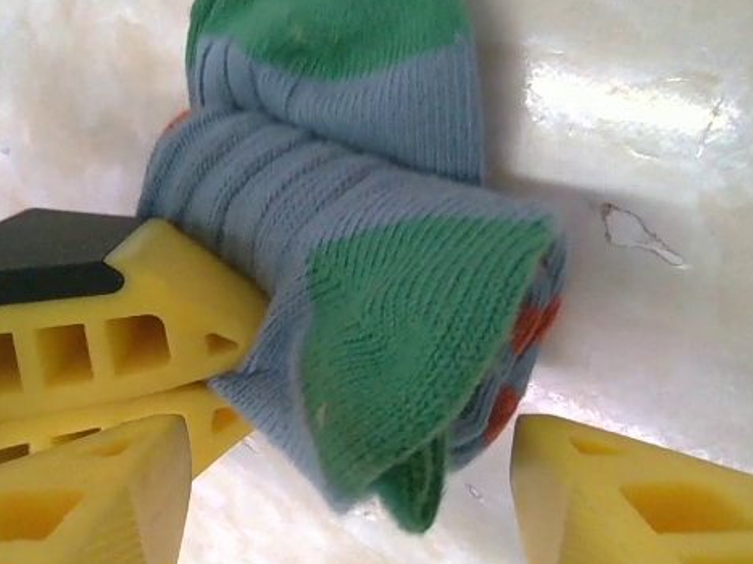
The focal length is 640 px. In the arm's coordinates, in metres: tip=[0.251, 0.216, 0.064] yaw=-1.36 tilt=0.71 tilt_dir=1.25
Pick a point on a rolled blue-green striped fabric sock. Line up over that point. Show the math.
Rolled blue-green striped fabric sock: pixel (347, 215)
Spot straight below the gripper: (351, 446)
Gap right in the picture ≈ -0.013 m
Gap up in the picture ≈ 0.033 m
Picture right, in the arm's axes = (cos(yaw), sin(yaw)) = (cos(-1.36), sin(-1.36)) = (0.209, -0.978)
Picture up, in the arm's axes = (-sin(yaw), cos(yaw)) = (0.978, 0.209)
Move = gap right × picture right + gap up × picture up = -0.013 × (0.209, -0.978) + 0.033 × (0.978, 0.209) = (0.030, 0.020) m
Goal = tip + move = (0.251, 0.216) + (0.030, 0.020) = (0.281, 0.236) m
Distance to move = √(0.030² + 0.020²) = 0.036 m
Lined up to begin with (within 0.02 m)? 0.036 ≥ 0.02, so no
